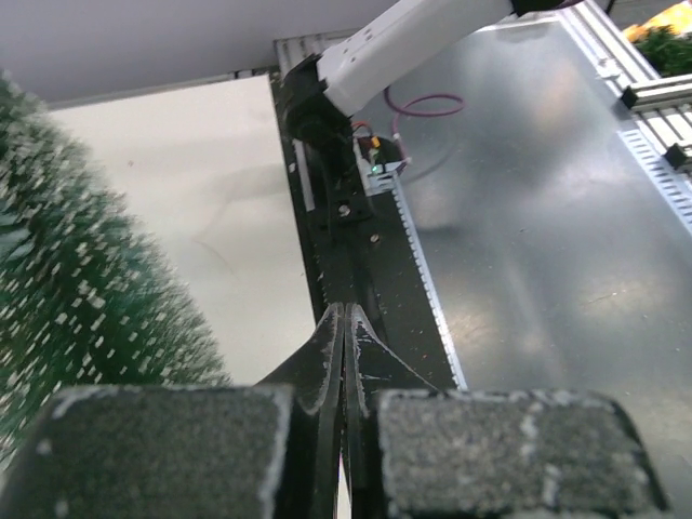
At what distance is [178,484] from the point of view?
0.099 ft

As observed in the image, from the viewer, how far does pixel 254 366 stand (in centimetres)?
46.3

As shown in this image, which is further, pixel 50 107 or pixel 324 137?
pixel 50 107

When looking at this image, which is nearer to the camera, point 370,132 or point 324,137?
point 324,137

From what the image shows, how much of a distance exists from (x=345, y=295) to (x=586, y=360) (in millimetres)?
273

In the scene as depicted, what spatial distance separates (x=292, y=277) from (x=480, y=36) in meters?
0.560

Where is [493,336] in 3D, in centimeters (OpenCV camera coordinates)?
(16.0, 8.2, 46.9)

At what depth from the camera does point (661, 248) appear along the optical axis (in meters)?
0.518

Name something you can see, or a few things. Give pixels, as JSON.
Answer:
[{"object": "tree", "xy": [76, 291]}]

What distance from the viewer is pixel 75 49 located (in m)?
0.680

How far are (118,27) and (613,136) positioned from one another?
78.2 cm

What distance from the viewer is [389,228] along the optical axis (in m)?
0.541

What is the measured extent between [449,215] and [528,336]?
7.06 inches

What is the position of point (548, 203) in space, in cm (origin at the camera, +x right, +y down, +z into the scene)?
(26.3, -7.8, 55.6)

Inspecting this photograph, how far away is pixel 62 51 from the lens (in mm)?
680

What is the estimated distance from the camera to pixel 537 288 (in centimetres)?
49.6

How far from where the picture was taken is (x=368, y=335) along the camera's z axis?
0.111 metres

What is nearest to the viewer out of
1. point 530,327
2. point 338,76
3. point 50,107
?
point 338,76
